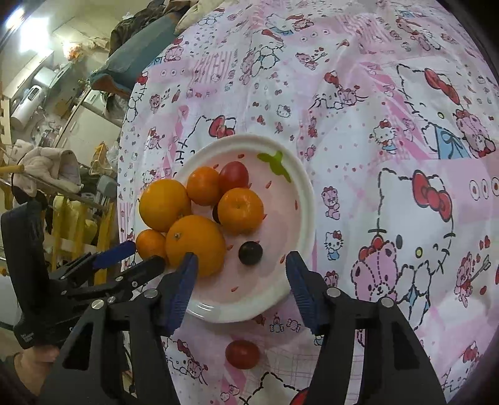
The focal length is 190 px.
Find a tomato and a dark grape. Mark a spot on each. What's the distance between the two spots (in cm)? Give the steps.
Tomato: pixel (234, 175), depth ≈ 19.4 cm
Dark grape: pixel (250, 253), depth ≈ 17.0 cm
Difference in the image plane ≈ 7.5 cm
Depth difference = 19.4 - 17.0 = 2.4 cm
Straight-line distance = √(difference in the image plane² + depth difference²) = √(7.5² + 2.4²) = 7.9 cm
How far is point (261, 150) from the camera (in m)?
0.191
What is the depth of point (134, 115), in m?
0.337
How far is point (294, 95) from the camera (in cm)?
19.6
